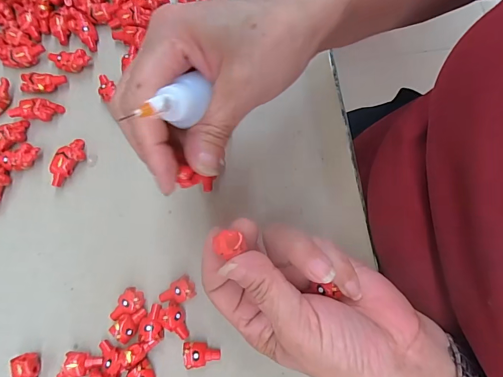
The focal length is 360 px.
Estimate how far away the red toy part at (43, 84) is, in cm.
31.0
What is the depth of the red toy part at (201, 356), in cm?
24.7
